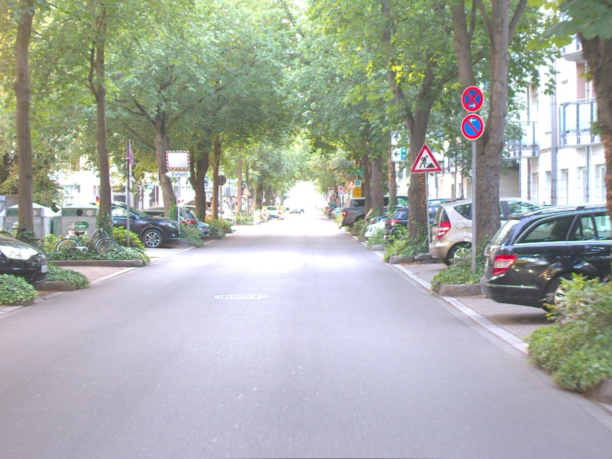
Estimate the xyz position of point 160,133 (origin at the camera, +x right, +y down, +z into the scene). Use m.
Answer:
(-5.71, -3.74, 51.41)

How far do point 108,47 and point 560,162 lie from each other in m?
22.4

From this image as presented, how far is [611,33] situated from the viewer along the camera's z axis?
33.4ft

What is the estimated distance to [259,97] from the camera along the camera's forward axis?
5895 centimetres

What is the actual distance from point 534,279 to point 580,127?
82.6ft

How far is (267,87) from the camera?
165ft

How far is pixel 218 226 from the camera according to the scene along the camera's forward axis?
61.8 meters

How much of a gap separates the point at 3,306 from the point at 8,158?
46.0 m

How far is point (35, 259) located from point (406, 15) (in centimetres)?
1181

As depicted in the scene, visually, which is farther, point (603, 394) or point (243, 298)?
point (243, 298)

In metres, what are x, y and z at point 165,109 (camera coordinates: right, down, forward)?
(-5.64, -4.78, 52.81)

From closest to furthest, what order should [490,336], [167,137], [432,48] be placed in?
[490,336] → [432,48] → [167,137]

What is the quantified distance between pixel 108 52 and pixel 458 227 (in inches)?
433

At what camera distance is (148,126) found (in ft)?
169

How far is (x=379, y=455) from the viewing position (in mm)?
7898

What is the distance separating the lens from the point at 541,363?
39.8 feet

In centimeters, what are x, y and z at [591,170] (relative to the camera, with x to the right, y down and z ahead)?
(942, -195, 4317)

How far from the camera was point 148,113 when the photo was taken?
50.2m

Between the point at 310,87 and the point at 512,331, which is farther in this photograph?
the point at 310,87

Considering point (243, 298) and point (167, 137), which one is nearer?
point (243, 298)

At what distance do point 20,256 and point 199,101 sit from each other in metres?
28.8

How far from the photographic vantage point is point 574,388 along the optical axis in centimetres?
1033

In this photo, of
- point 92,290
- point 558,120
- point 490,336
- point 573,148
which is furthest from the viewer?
point 558,120
